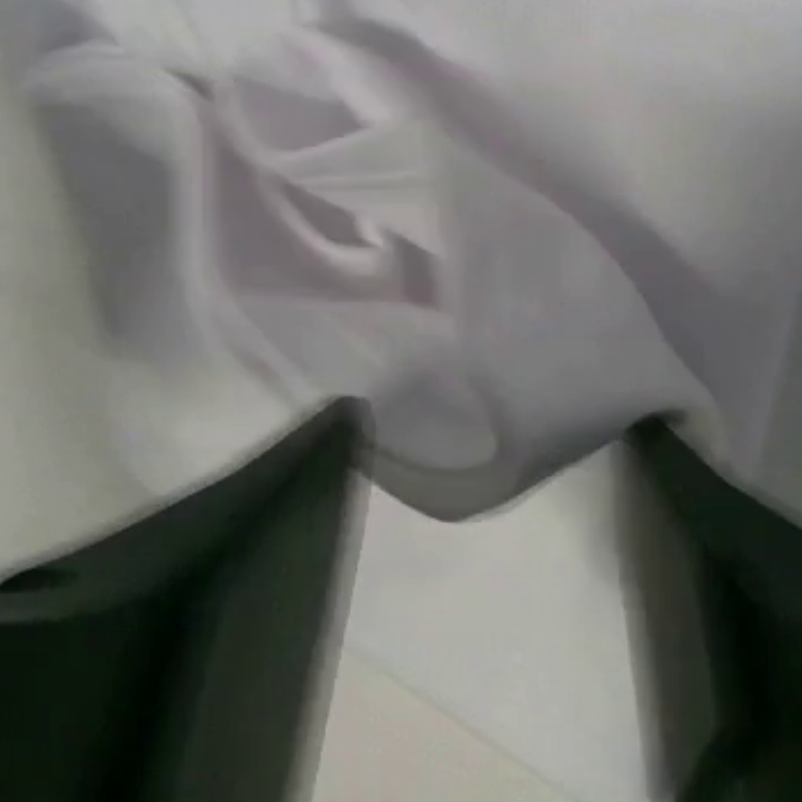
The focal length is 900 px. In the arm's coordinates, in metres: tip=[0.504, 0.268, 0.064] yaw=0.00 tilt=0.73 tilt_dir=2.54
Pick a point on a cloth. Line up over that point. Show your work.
Cloth: pixel (482, 441)
Going straight down, the gripper lands at: (527, 388)
Gap right in the picture ~ -0.007 m
Gap up in the picture ~ -0.013 m
Picture right, in the arm's axes = (cos(yaw), sin(yaw)) = (cos(0.00), sin(0.00)) = (1.000, 0.000)
Picture up, in the arm's axes = (-sin(yaw), cos(yaw)) = (0.000, 1.000)
Move = gap right * picture right + gap up * picture up = -0.007 * (1.000, 0.000) + (-0.013) * (0.000, 1.000) = (-0.007, -0.013) m
Target = tip + move = (0.504, 0.268) + (-0.007, -0.013) = (0.497, 0.255) m
Length of the move = sqrt((-0.007)**2 + (-0.013)**2) = 0.015 m
Lined up before the move (within 0.02 m)? 0.015 < 0.02, so yes
